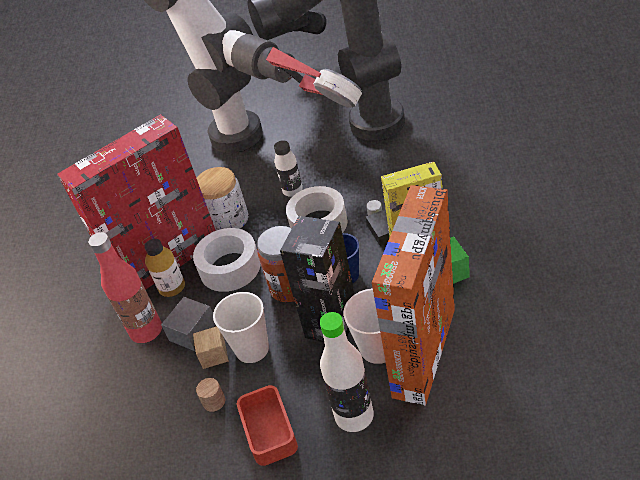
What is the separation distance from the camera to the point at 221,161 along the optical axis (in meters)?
1.656

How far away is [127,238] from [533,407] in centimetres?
72.8

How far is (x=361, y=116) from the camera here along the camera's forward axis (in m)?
1.624

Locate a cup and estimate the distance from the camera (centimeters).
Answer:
(239, 318), 127.3 centimeters

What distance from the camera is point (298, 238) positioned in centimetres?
114.2

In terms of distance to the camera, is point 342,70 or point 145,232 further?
point 342,70

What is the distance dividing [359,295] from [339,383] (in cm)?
19.2

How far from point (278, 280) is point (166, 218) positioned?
243 millimetres

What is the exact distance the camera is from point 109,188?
1261 millimetres

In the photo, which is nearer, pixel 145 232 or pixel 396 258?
pixel 396 258

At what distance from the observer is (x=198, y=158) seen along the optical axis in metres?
1.677

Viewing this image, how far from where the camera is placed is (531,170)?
147.8 cm

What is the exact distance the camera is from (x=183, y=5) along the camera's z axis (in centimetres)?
147.6

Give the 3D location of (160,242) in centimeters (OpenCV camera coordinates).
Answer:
(-28.0, 0.4, 134.0)

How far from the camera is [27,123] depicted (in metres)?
1.890

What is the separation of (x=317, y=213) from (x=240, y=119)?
30.7 cm

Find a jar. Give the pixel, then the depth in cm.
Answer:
[223, 198], 142.7 cm

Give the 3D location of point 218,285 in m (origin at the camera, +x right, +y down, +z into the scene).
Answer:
(-0.183, 0.082, 1.377)
